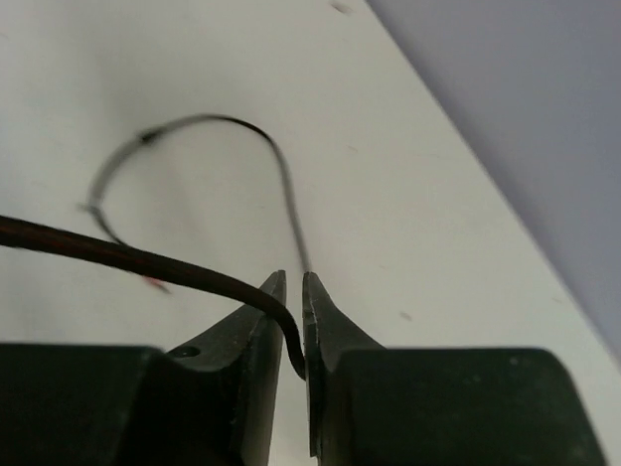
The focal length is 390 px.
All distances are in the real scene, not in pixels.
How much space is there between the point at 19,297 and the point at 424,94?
528 mm

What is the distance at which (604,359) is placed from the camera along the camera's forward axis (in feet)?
1.412

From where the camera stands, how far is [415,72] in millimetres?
581

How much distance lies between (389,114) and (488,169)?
157mm

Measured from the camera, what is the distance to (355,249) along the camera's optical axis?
1.355 ft

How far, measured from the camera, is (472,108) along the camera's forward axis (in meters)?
0.531

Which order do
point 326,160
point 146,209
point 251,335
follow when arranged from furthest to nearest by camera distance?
point 326,160
point 146,209
point 251,335

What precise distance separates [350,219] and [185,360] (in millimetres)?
369

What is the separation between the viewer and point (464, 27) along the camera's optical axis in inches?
19.94

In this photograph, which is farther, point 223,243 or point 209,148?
point 209,148

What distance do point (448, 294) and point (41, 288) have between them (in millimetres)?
387

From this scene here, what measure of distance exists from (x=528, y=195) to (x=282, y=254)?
0.328 metres

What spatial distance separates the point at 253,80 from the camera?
0.483 meters

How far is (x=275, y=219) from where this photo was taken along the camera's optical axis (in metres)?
0.406

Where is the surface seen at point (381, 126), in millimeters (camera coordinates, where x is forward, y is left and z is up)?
(503, -91, 137)

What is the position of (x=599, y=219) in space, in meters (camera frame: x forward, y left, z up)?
(0.423, -0.318, 0.015)

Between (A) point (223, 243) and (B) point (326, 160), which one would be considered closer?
(A) point (223, 243)

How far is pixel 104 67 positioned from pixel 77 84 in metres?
0.038

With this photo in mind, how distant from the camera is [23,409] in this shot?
31 millimetres

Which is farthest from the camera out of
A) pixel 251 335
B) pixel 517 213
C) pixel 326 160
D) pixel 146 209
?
pixel 517 213

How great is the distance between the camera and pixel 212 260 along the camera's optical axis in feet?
1.213

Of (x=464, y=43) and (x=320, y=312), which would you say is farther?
(x=464, y=43)

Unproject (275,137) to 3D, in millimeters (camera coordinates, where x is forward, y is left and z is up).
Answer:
(453, 40, 110)
